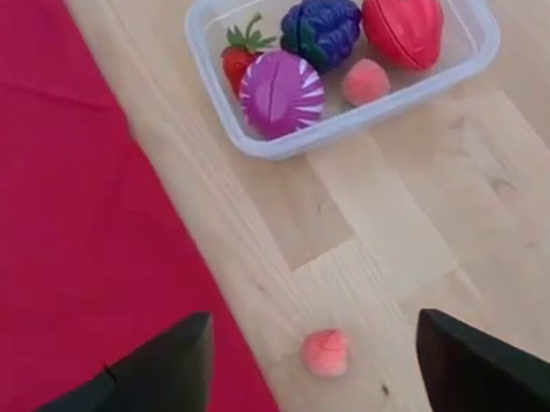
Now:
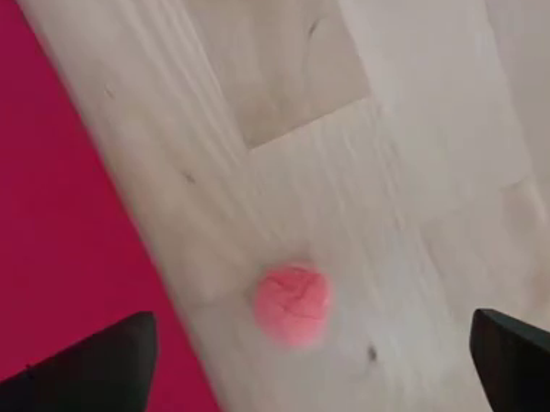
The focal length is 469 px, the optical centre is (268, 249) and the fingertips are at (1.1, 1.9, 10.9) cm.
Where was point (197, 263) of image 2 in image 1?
[269, 338]
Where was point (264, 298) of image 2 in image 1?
[308, 354]
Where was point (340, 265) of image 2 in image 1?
[353, 330]
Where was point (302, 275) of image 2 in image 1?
[329, 337]
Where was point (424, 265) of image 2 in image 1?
[406, 326]
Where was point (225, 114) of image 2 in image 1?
[278, 254]
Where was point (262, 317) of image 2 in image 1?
[308, 366]
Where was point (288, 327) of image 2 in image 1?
[324, 370]
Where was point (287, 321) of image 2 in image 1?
[323, 367]
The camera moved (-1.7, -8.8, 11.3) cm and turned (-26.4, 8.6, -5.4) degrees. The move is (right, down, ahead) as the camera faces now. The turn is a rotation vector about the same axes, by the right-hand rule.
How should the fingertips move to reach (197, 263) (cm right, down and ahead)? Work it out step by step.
In image 1: (269, 338)
Lens distortion: small
Corrected for the turn = (269, 338) rotated by (26.4, -8.6, 5.4) degrees = (198, 113)
Shift in y = 113 - 263 = -150 px
Pixels from centre = 113 - 249 = -136 px
Depth = (focal length * move down - pixels from centre * move ahead) / shift = (469 * (-8.8) - (-136) * 11.3) / (-150) = (-4127.2 - (-1536.8)) / (-150) = -2590.4 / (-150) = 17.3 cm
Right of the camera = (x - centre x) * depth / focal length = (197 - 268) * 17.3 / 469 = -2.6 cm
Down from the camera = (y - centre y) * depth / focal length = (263 - 249) * 17.3 / 469 = 0.5 cm
Offset = (right, down, depth) - fingertips = (-2.6, 0.5, 17.3) - (1.1, 1.9, 10.9) = (-3.7, -1.4, 6.4) cm
If I closed now, would that point be between the fingertips? no
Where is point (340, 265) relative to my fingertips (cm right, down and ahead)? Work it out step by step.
In image 1: (353, 330)
Lens distortion: small
Corrected for the turn = (353, 330) rotated by (26.4, -8.6, 5.4) degrees = (284, 114)
Shift in y = 114 - 265 = -151 px
Pixels from centre = 114 - 249 = -135 px
Depth = (focal length * move down - pixels from centre * move ahead) / shift = (469 * (-8.8) - (-135) * 11.3) / (-151) = (-4127.2 - (-1525.5)) / (-151) = -2601.7 / (-151) = 17.2 cm
Right of the camera = (x - centre x) * depth / focal length = (340 - 268) * 17.2 / 469 = 2.6 cm
Down from the camera = (y - centre y) * depth / focal length = (265 - 249) * 17.2 / 469 = 0.6 cm
Offset = (right, down, depth) - fingertips = (2.6, 0.6, 17.2) - (1.1, 1.9, 10.9) = (1.5, -1.3, 6.3) cm
If I closed now, would that point be between the fingertips? no
